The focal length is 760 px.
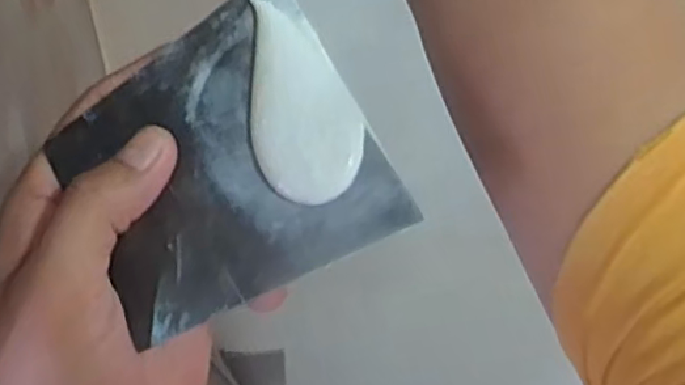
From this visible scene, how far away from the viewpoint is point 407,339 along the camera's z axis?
3.434 feet

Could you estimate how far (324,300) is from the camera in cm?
100.6

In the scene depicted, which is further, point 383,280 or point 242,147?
point 383,280

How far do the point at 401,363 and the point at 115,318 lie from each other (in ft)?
2.90

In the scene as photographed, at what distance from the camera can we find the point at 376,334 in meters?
1.04

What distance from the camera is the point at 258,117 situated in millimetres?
242

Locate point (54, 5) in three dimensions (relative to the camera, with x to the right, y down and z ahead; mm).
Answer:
(-162, -105, 425)

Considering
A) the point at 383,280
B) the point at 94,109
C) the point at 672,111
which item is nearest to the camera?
the point at 672,111

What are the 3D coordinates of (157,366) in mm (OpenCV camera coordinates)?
(-64, 60, 266)

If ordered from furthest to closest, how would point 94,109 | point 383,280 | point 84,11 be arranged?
point 383,280 > point 84,11 > point 94,109

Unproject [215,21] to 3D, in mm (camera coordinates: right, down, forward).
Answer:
(-42, -57, 253)

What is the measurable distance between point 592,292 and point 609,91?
0.202ft

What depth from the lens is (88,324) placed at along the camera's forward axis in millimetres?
226

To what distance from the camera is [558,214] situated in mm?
238

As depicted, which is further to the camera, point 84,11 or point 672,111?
point 84,11

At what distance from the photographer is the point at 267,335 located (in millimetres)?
999

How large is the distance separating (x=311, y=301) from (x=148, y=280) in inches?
30.38

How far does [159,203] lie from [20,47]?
0.542ft

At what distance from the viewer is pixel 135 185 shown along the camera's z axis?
0.768 ft

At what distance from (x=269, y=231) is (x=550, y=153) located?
0.294 ft

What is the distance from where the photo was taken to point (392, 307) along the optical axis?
3.310 ft

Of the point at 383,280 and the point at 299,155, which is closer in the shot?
the point at 299,155
